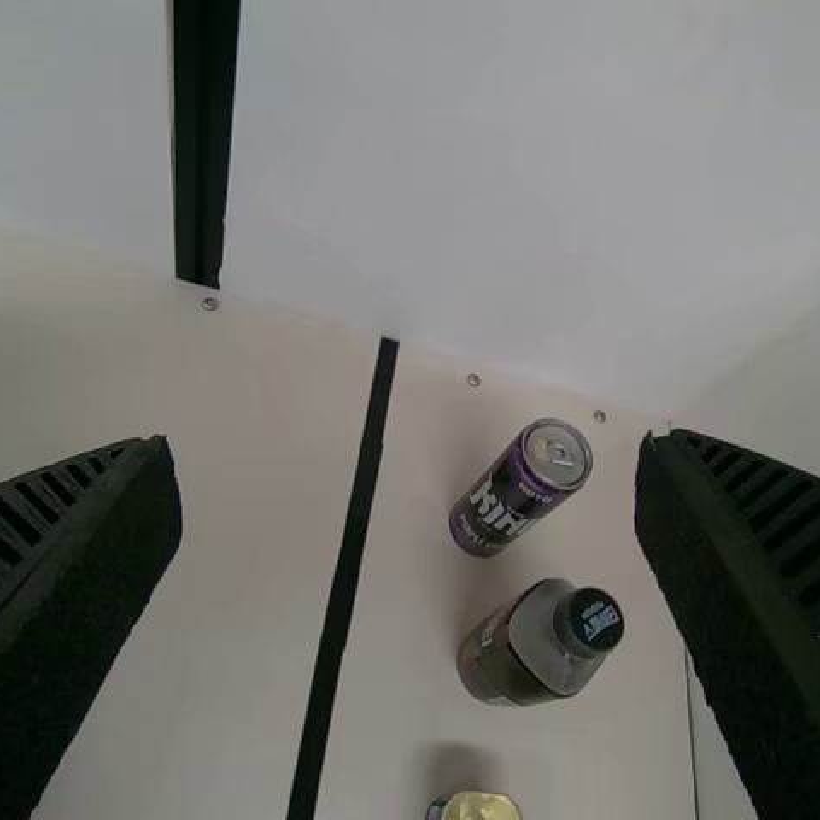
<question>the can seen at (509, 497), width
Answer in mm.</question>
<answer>51</answer>
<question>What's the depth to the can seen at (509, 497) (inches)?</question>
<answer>19.1</answer>
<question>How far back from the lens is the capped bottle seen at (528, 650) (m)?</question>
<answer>0.422</answer>
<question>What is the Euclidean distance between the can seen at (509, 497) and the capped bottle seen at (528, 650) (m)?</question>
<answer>0.108</answer>
